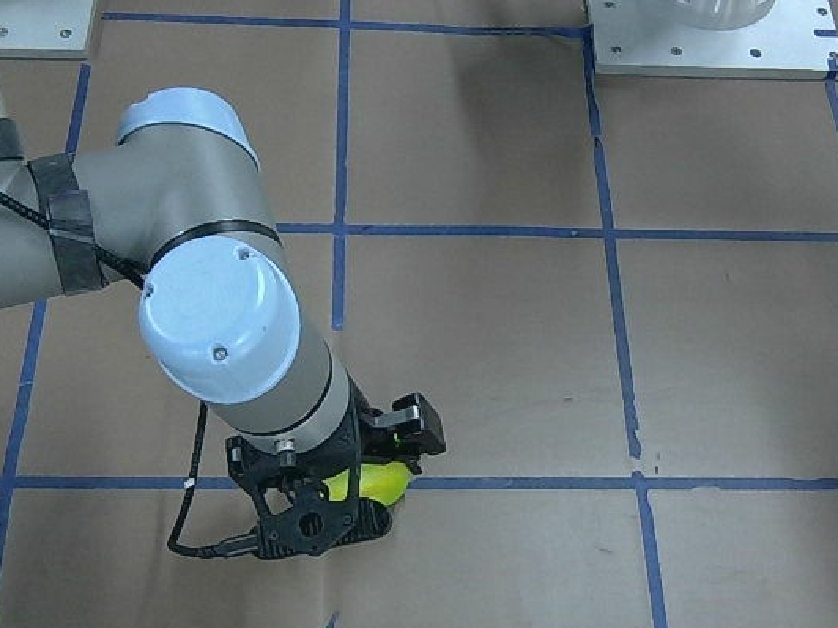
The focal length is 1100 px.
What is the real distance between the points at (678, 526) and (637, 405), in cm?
10.6
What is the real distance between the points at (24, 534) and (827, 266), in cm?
71.0
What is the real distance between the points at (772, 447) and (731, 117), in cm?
34.1
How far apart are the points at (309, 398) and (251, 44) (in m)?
0.561
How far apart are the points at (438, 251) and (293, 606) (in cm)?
33.4
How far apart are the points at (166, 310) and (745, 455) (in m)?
0.523
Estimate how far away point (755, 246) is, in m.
0.985
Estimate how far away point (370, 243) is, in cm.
95.7
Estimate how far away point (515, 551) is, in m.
0.830
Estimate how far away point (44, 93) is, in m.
1.036
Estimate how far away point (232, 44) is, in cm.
107.0
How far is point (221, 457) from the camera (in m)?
0.862
